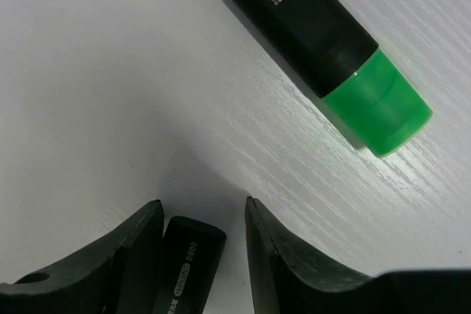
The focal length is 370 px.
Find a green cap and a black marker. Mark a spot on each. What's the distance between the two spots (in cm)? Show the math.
Green cap: at (376, 103), depth ~ 12.6 cm
Black marker: at (302, 19), depth ~ 12.2 cm
Offset in the image plane ~ 3.8 cm
Depth offset = 12.6 - 12.2 = 0.4 cm
Total distance = sqrt(offset in the image plane**2 + depth offset**2) = sqrt(3.8**2 + 0.4**2) = 3.8 cm
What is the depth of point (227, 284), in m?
0.16
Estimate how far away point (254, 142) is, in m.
0.14
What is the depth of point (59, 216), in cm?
14.9
